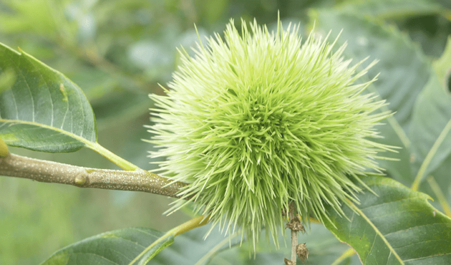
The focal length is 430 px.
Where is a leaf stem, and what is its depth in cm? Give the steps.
Position in the image: (111, 156)
Opposite edges: (84, 141), (140, 169)
Span in the image = sqrt((140 - 84)**2 + (169 - 141)**2) = 63 px
Real span ~ 1.6 cm
Depth = focal length * real span / span in the image = 430 * 1.6 / 63 = 10.9 cm
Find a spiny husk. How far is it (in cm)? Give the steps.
Position in the image: (266, 128)
Opposite edges: (151, 132), (389, 113)
Span in the image = sqrt((389 - 151)**2 + (132 - 113)**2) = 239 px
Real span ~ 6.1 cm
Depth = focal length * real span / span in the image = 430 * 6.1 / 239 = 11.0 cm
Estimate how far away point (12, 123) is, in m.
0.11
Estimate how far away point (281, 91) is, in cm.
10.7
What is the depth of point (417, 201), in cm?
11.0
